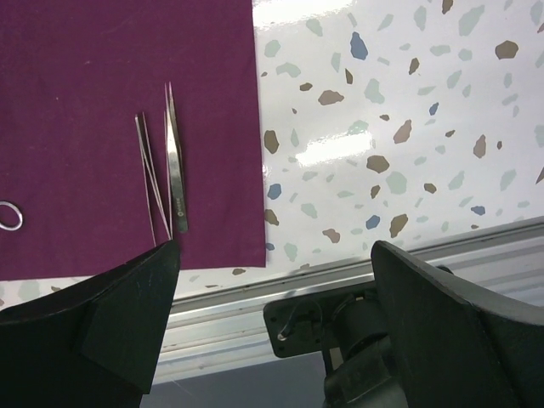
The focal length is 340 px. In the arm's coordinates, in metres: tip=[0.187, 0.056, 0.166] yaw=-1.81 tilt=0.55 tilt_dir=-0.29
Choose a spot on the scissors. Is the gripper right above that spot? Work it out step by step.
Scissors: at (8, 204)
Going straight down, the gripper lands at: (271, 172)
Error right in the image ≈ -0.235 m
Error up in the image ≈ -0.027 m
Image right, in the arm's axes = (cos(yaw), sin(yaw)) = (cos(-1.81), sin(-1.81)) = (-0.237, -0.972)
Image up, in the arm's axes = (-sin(yaw), cos(yaw)) = (0.972, -0.237)
Move = error right · image right + error up · image up = -0.235 · (-0.237, -0.972) + (-0.027) · (0.972, -0.237) = (0.029, 0.235) m
New position = tip + move = (0.187, 0.056) + (0.029, 0.235) = (0.216, 0.291) m
Distance to move = √(0.029² + 0.235²) = 0.237 m
Lined up (within 0.02 m)? 0.237 ≥ 0.02, so no
